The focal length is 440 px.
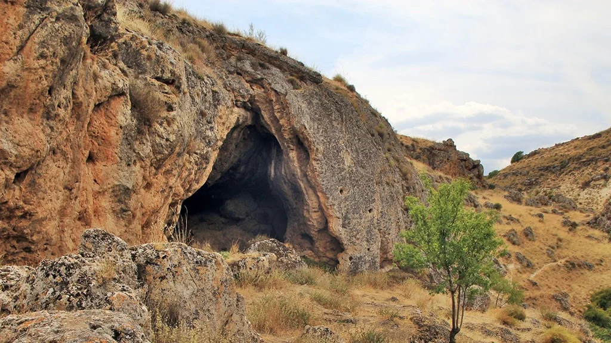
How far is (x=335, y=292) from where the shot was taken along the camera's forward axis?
11.6 m

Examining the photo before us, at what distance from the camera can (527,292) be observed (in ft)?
77.9

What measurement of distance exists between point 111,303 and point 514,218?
33.2m

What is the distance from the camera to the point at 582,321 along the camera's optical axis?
18.5 meters

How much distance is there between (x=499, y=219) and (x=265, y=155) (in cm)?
2166

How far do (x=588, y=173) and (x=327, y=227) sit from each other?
41935mm

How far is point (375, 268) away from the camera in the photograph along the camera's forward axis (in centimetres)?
1534

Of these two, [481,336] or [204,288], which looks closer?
[204,288]

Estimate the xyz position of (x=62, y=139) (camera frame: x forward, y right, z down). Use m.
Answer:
(5.80, -3.18, -0.42)

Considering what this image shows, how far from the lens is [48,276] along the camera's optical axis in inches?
129

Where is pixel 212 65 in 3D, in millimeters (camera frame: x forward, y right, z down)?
(12859, -2702, -3065)

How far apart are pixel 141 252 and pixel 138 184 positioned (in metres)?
3.57

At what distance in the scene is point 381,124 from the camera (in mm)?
18797

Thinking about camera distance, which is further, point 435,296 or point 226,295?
point 435,296

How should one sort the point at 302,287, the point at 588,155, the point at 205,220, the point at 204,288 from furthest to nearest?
the point at 588,155
the point at 205,220
the point at 302,287
the point at 204,288

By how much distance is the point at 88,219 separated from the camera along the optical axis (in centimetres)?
643

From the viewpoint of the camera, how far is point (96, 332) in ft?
8.25

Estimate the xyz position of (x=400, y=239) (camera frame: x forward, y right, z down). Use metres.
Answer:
(16.67, 3.55, 2.56)

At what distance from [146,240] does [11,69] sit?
3950mm

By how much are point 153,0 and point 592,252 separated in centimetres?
2975

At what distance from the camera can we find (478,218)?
912 cm

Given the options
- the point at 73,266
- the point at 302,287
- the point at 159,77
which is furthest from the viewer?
the point at 302,287

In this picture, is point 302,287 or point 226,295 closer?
point 226,295
